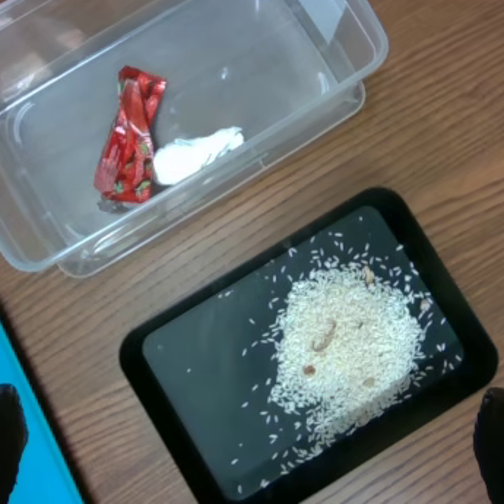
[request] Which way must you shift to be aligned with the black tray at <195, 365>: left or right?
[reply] Left.
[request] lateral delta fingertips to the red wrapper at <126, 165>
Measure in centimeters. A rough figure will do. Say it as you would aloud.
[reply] Left by ten centimetres.
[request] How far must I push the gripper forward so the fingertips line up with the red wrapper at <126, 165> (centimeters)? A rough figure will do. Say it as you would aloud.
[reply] Thirty-two centimetres.
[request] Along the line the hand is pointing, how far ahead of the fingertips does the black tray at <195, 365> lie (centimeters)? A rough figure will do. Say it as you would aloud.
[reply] Twenty-six centimetres.
